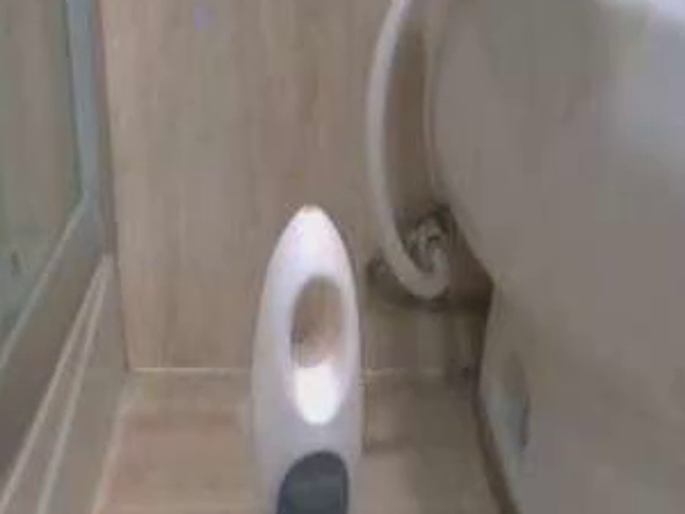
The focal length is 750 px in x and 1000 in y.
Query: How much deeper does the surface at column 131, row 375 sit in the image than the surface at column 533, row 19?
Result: 36.4 centimeters behind.
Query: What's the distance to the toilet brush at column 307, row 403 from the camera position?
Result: Roughly 15.7 centimeters.
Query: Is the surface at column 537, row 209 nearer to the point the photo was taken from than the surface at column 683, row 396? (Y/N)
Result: N.
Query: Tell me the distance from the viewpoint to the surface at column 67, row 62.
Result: That's 78.8 centimeters.
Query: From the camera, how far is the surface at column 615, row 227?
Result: 45.2 centimeters or so.
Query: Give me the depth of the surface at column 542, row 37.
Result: The depth is 51.1 centimeters.
